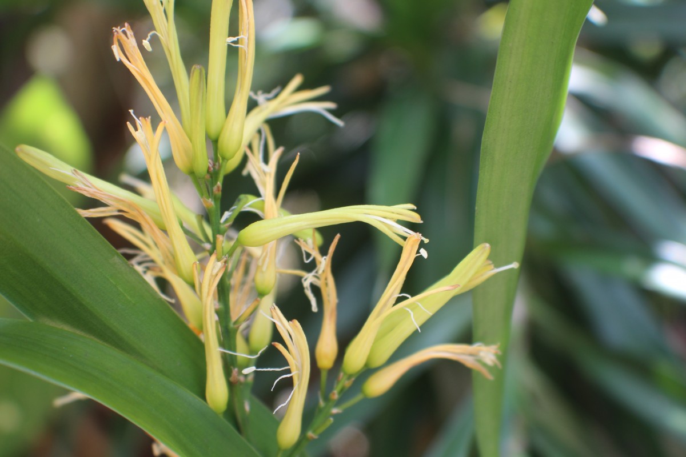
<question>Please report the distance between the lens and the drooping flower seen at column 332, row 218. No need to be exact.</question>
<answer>It's roughly 0.11 metres from the lens.</answer>
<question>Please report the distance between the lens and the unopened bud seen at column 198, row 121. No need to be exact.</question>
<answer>It's roughly 0.12 metres from the lens.</answer>
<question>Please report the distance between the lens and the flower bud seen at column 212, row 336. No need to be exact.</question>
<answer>It's roughly 0.11 metres from the lens.</answer>
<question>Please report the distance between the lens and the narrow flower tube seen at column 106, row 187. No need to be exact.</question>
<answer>It's roughly 0.12 metres from the lens.</answer>
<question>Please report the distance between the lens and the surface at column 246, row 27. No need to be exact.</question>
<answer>It's roughly 0.12 metres from the lens.</answer>
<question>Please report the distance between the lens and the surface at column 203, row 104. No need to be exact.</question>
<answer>It's roughly 0.12 metres from the lens.</answer>
